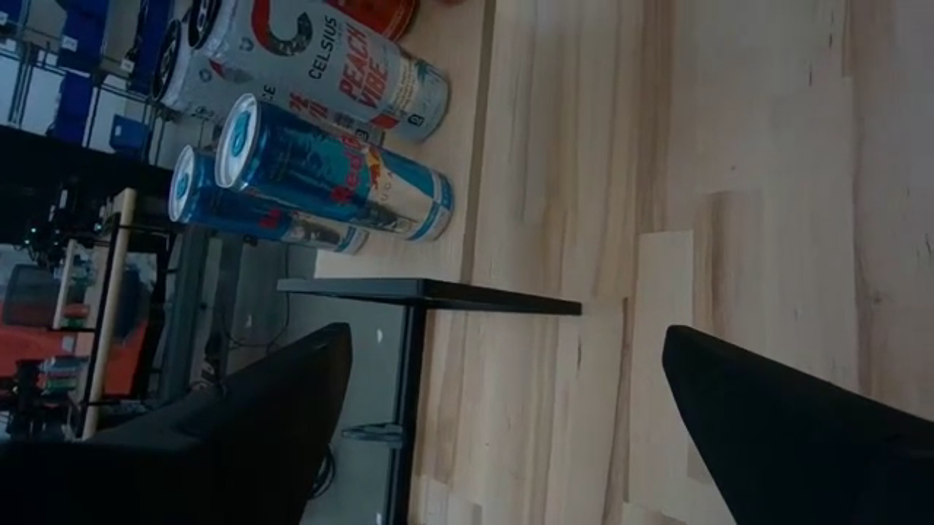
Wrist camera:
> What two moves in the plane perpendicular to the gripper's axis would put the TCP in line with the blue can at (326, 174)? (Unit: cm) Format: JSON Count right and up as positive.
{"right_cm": -8.7, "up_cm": 1.6}
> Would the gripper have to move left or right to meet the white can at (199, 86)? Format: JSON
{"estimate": "left"}
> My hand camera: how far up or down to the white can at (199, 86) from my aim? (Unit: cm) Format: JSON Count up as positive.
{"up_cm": 6.1}
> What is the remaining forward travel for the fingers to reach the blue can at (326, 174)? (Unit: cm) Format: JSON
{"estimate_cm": 15.5}
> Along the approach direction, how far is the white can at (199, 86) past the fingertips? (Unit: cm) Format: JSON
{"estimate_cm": 20.9}
